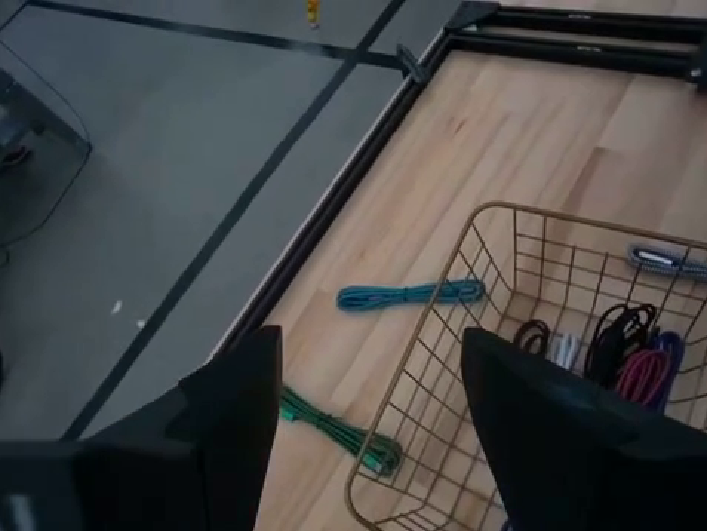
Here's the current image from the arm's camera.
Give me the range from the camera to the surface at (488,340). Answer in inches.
It's roughly 3.8 in from the lens.

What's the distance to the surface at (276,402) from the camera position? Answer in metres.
The camera is 0.099 m from the surface at (276,402).

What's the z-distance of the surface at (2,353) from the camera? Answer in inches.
Depth: 78.9 in.

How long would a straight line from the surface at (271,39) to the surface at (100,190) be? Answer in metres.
approx 1.156 m

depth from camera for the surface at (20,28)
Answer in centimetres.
Roughly 372.9 cm from the viewpoint.

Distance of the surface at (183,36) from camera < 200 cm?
No

